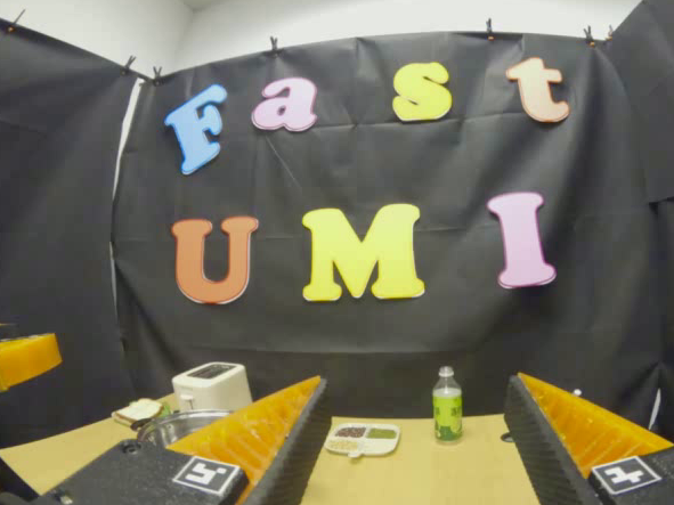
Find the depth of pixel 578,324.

That's 87.0 centimetres.

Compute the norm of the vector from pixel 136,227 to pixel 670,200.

Estimated: 179.9 centimetres.

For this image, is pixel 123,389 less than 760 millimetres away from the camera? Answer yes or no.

No

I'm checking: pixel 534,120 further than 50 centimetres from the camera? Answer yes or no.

Yes

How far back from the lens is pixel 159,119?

Roughly 131.4 centimetres.

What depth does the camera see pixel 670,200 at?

The depth is 70.3 centimetres.

